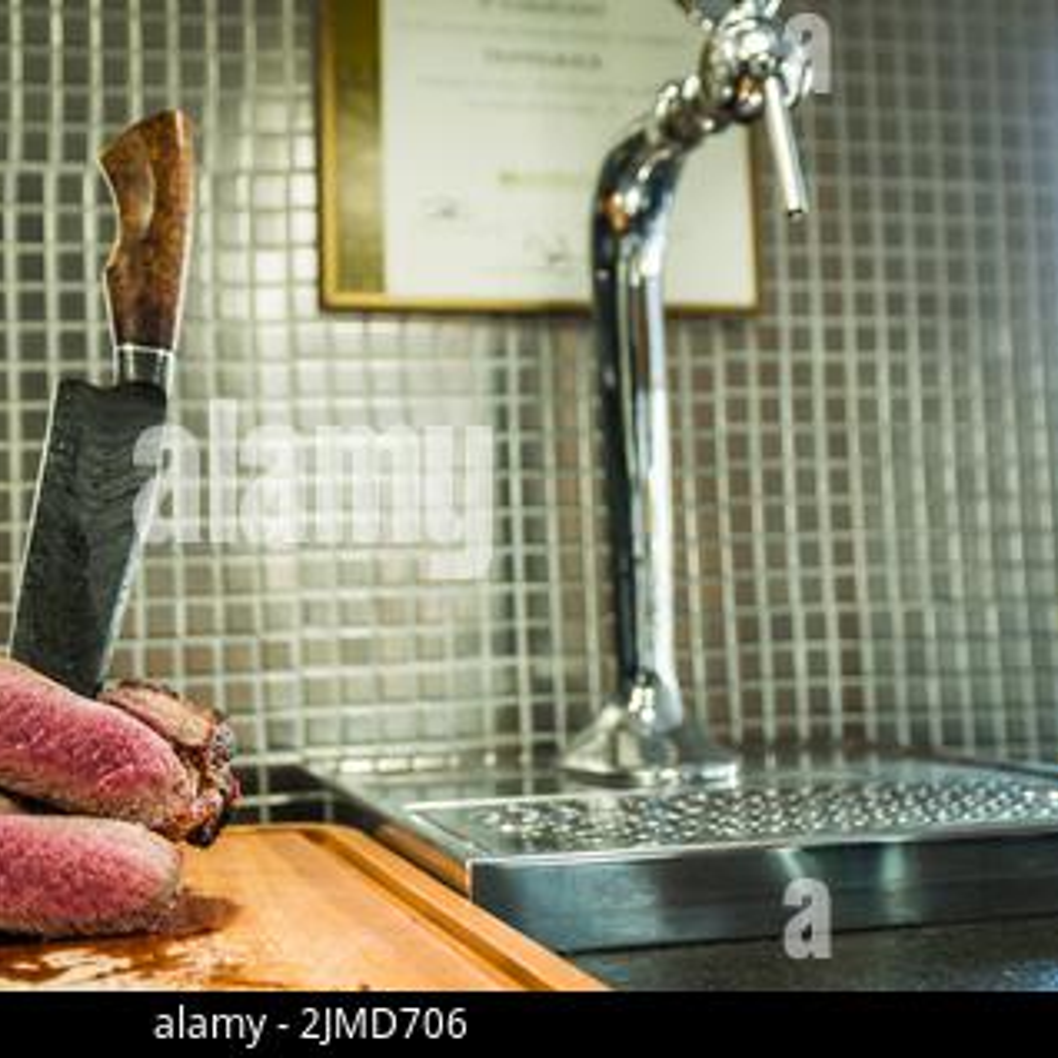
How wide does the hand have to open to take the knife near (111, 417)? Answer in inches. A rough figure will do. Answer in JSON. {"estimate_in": 2}
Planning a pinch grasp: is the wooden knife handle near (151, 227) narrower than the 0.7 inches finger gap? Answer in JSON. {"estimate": false}
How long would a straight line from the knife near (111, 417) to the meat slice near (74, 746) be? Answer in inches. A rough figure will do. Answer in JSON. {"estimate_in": 6}
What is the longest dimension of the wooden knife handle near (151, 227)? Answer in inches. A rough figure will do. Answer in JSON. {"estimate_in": 4}
